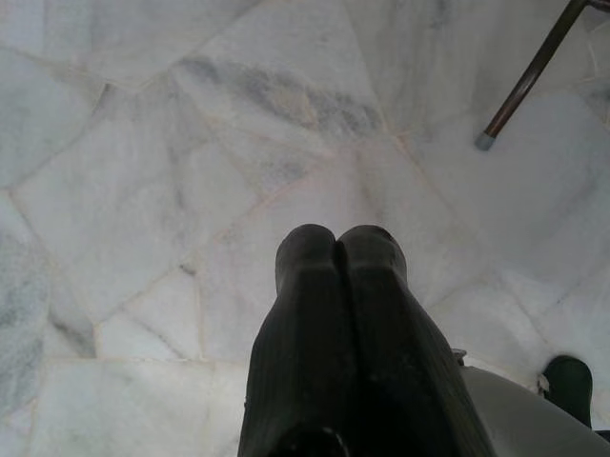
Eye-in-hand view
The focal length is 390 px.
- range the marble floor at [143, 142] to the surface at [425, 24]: 21.2 in
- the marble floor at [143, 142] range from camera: 27.4 in
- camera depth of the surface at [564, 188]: 24.1 in
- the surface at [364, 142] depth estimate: 25.6 in
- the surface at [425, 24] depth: 25.9 in
